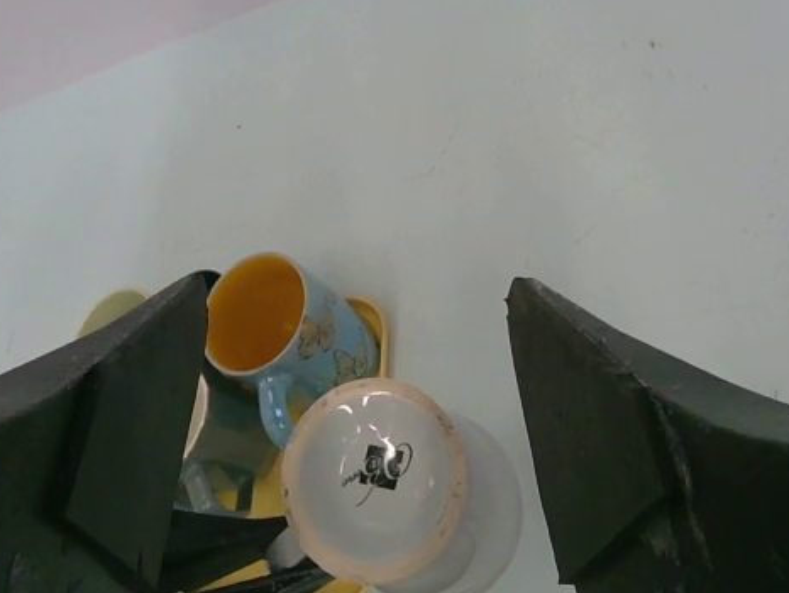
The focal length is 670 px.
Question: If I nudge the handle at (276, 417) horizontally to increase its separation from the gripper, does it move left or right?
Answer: left

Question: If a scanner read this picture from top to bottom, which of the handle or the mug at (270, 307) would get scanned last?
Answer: the handle

